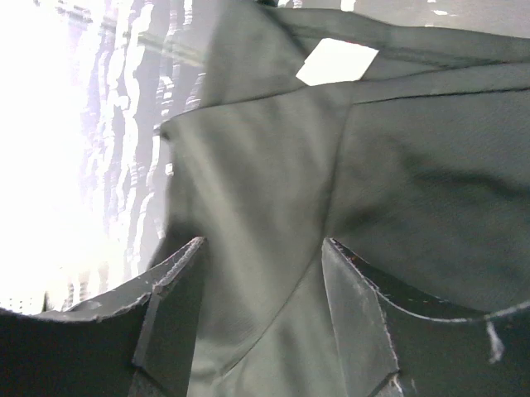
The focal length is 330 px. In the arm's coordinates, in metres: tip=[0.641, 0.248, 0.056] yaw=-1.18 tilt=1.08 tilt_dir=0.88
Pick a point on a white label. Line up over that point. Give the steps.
White label: at (335, 63)
Spot straight below the gripper: (307, 238)
Gap right in the picture: about 0.021 m
Gap up in the picture: about 0.089 m
Picture right, in the arm's axes = (cos(yaw), sin(yaw)) = (cos(-1.18), sin(-1.18)) = (0.381, -0.925)
Picture up, in the arm's axes = (-sin(yaw), cos(yaw)) = (0.925, 0.381)
Move = gap right * picture right + gap up * picture up = 0.021 * (0.381, -0.925) + 0.089 * (0.925, 0.381) = (0.090, 0.014) m
Target = tip + move = (0.641, 0.248) + (0.090, 0.014) = (0.731, 0.262) m
Length of the move = sqrt(0.090^2 + 0.014^2) = 0.091 m
Lined up to begin with (within 0.02 m)? 0.091 >= 0.02, so no
